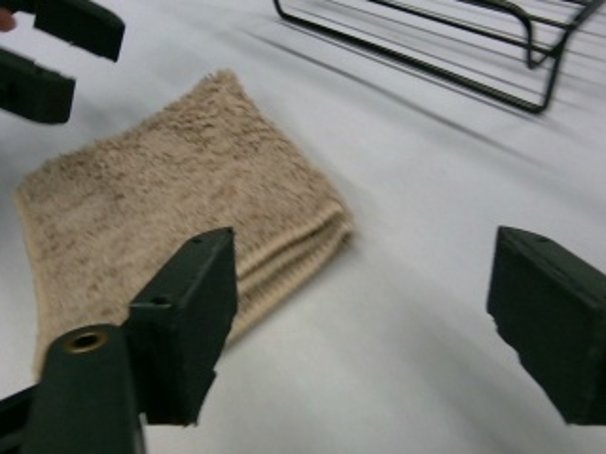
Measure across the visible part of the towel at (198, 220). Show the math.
Real size ≈ 12.4 cm
Opposite edges: (39, 305), (308, 162)
Size in the image = √((308 - 39)² + (305 - 162)²) = 305 px
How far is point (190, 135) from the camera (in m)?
0.207
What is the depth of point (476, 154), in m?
0.185
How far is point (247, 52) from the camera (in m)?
0.278
